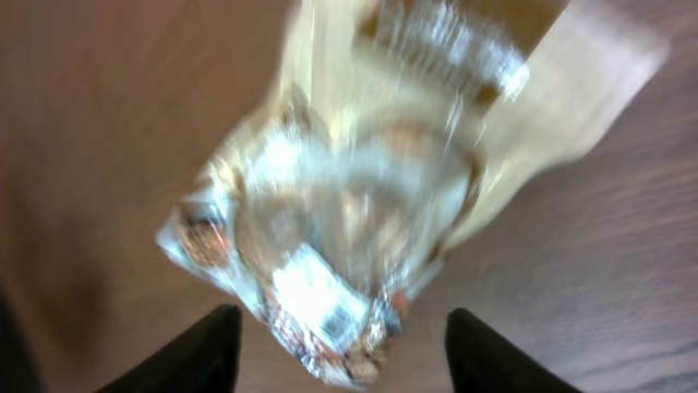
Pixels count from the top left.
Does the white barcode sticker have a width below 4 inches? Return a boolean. true
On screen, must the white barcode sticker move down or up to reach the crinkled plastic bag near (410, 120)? up
